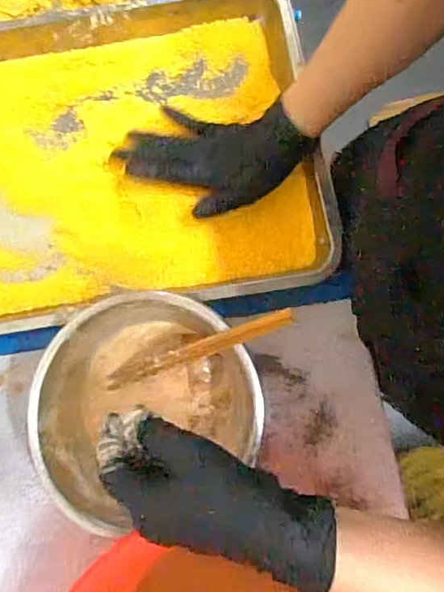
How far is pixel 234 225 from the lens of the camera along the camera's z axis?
530 millimetres

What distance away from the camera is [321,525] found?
319 millimetres

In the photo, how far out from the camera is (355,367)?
1.823ft

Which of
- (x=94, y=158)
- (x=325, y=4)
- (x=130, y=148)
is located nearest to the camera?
(x=130, y=148)

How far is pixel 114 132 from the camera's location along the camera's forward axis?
0.574 meters

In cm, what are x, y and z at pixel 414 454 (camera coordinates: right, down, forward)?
(17.7, 14.1, 51.8)

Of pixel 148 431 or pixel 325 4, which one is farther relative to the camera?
pixel 325 4

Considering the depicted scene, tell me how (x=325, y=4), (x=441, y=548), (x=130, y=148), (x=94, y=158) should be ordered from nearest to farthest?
(x=441, y=548)
(x=130, y=148)
(x=94, y=158)
(x=325, y=4)

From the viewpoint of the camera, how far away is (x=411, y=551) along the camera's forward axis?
34.4 centimetres

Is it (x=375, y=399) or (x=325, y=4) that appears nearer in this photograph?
(x=375, y=399)

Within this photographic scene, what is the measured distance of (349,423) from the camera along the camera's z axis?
55.4 centimetres

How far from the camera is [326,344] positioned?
1.840ft

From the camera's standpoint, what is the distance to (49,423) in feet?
1.570

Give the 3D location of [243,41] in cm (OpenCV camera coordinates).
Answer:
(2.5, -30.2, 57.1)

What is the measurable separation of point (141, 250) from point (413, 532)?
34.1 cm

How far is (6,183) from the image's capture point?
564mm

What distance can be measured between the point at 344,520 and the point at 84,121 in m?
0.467

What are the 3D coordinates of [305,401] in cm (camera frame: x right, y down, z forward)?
(8.4, 10.3, 55.7)

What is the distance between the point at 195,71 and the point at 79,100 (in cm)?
14.0

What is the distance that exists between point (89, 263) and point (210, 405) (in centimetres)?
19.4

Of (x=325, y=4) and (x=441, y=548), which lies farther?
(x=325, y=4)

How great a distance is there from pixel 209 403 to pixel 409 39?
0.379 meters

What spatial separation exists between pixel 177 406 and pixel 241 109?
32.5 cm
